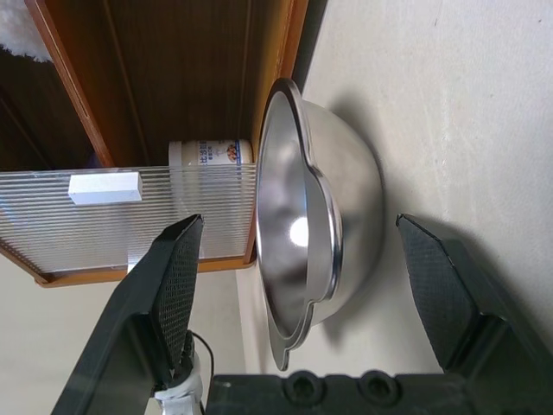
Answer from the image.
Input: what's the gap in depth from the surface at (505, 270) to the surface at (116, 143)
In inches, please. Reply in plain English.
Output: Depth difference is 9.7 inches.
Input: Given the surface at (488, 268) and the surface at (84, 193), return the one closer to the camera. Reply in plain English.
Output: The nearer one is the surface at (488, 268).
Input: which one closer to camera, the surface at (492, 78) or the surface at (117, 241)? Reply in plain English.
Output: That would be the surface at (492, 78).
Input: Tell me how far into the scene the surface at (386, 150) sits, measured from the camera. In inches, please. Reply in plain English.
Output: Its depth is about 5.8 inches.
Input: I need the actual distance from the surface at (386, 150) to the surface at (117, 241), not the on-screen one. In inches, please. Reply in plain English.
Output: Best guess: 11.9 inches.
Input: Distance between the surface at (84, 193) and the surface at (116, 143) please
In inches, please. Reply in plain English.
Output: Just about 2.8 inches.
